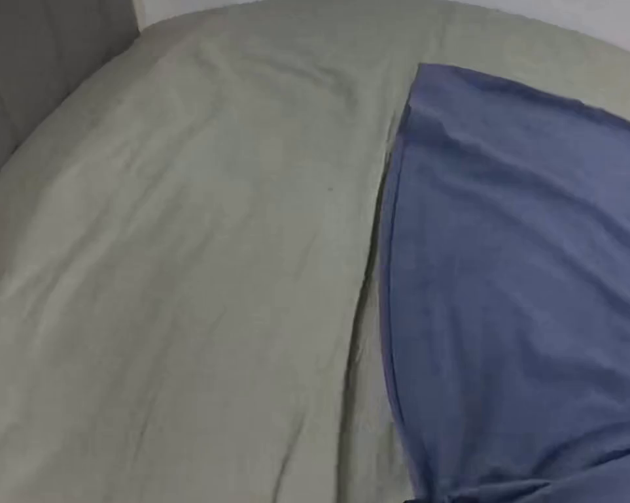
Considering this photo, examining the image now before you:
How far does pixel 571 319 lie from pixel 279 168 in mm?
240

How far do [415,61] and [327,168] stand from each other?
0.846 ft

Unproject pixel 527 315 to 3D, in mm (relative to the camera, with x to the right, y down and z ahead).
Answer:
(121, 33, 187)

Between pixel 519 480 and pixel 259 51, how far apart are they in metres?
0.568

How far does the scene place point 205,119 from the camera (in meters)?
0.376

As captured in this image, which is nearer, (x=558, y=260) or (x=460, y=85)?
(x=558, y=260)

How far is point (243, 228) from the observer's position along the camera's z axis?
26.1 cm

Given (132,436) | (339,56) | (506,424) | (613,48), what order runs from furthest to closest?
(613,48) → (339,56) → (132,436) → (506,424)

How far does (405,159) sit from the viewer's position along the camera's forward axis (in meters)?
0.286

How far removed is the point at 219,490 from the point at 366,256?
15.6 cm

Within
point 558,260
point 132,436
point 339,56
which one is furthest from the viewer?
point 339,56

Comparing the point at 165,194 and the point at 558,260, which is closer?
the point at 558,260

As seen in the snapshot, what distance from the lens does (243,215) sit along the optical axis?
10.60 inches

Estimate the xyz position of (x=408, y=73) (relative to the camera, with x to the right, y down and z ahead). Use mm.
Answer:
(93, -216, 412)

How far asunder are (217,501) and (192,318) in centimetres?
10.4

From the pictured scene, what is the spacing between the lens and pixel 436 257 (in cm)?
22.2

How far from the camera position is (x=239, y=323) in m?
0.211

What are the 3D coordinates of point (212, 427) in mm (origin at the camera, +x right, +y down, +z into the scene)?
(-57, 84, 174)

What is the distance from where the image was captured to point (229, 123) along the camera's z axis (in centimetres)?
36.1

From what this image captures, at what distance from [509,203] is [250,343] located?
199 millimetres

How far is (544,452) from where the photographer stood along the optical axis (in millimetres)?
141

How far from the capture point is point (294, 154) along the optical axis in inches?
12.23

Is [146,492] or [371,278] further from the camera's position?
[371,278]
